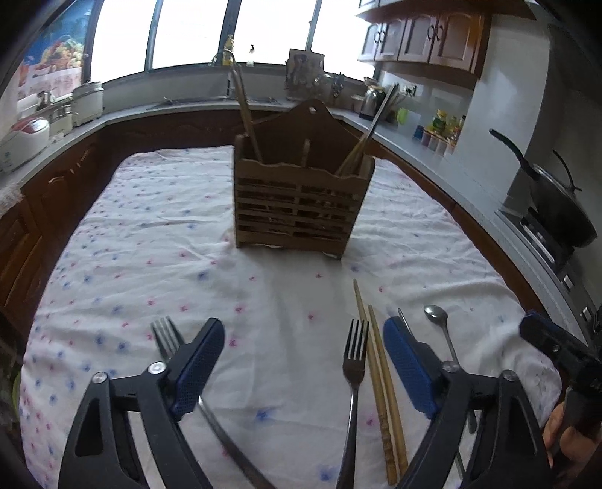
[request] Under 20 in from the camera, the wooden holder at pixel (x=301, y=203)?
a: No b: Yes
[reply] b
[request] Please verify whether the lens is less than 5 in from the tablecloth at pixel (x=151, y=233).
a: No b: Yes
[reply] a
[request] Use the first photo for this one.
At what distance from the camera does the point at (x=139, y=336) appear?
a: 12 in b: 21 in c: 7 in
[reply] c
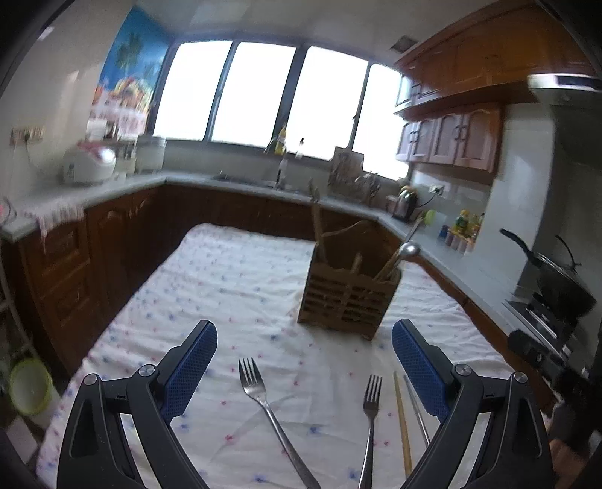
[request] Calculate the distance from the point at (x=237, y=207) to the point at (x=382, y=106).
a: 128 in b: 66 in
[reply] b
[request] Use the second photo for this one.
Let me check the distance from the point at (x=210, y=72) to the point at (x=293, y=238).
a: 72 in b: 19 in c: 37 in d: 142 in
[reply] a
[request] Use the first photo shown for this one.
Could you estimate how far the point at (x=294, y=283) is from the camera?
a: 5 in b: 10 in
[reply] b
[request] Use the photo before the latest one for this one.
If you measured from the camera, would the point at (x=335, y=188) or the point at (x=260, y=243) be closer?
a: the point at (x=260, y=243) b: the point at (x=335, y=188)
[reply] b
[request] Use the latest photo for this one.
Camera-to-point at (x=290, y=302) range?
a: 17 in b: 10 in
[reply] a
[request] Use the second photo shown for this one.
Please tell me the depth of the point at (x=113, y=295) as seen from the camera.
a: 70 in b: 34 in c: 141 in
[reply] b
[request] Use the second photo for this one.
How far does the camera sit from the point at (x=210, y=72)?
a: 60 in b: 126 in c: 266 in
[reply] a
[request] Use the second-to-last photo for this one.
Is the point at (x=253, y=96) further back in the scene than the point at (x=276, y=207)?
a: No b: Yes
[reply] b
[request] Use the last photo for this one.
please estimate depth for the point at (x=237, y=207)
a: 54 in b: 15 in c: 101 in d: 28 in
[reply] a
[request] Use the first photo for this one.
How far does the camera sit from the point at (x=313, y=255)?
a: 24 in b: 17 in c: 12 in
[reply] c
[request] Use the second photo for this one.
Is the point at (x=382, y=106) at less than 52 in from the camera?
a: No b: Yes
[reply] a
